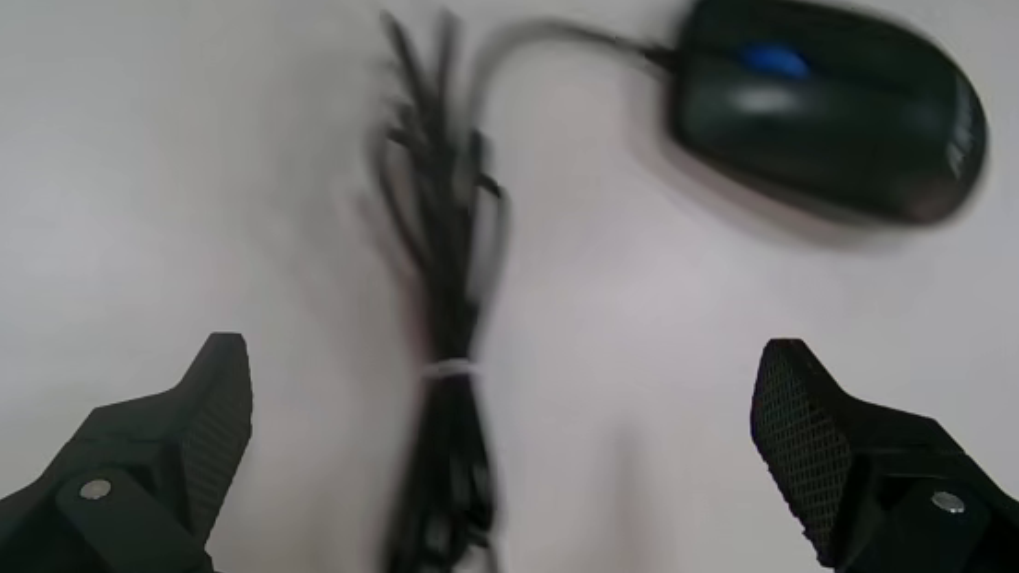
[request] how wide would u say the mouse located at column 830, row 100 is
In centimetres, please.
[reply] 6.2 centimetres
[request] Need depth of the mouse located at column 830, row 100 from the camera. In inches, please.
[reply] 9.4 inches
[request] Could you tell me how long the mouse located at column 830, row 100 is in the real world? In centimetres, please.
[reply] 10.8 centimetres
